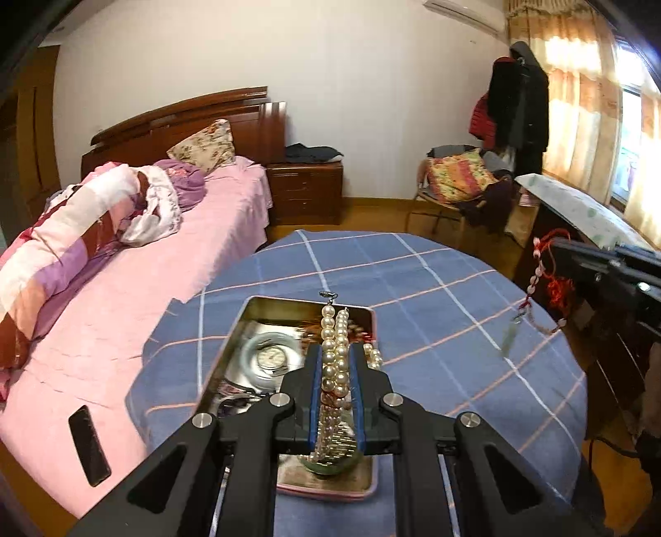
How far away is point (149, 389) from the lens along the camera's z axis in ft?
0.727

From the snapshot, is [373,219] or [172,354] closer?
[172,354]

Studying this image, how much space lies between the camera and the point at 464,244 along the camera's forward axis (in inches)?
67.43

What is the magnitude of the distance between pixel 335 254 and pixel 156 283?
1.723 ft

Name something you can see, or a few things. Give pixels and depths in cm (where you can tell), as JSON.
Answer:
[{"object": "tin box", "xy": [231, 342], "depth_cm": 24.8}, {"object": "pale bangle", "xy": [257, 340]}, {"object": "blue plaid desk", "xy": [434, 297], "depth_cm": 37.0}, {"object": "watch", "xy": [270, 357], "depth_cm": 27.0}, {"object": "pearl necklace", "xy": [332, 359]}]

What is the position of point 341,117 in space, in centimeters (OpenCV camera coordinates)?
(7.1, -135.5, 172.8)

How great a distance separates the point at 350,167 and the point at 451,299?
6.386ft

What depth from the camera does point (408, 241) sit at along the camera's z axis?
19.33 inches

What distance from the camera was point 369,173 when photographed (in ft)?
6.790

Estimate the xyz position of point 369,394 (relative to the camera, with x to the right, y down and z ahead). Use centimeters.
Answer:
(1.3, 3.8, 8.3)

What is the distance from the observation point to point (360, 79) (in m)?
1.527

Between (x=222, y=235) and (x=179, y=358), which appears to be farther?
(x=222, y=235)

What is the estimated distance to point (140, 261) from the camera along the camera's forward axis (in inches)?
26.50

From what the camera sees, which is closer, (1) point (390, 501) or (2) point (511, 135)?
(1) point (390, 501)

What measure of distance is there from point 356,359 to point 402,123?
7.458ft

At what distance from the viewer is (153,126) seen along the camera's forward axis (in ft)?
4.436

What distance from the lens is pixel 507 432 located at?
19.5cm

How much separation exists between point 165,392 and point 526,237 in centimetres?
254.0
